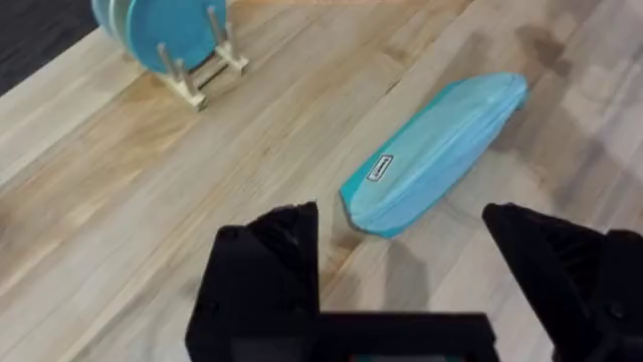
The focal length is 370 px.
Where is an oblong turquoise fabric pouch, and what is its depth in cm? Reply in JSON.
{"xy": [433, 152], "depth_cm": 33.9}
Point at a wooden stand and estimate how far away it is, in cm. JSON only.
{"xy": [188, 87], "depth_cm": 39.4}
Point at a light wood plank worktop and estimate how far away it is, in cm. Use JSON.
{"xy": [151, 191], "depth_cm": 38.8}
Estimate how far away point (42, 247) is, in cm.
36.1
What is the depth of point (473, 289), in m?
0.386
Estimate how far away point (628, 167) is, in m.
0.449
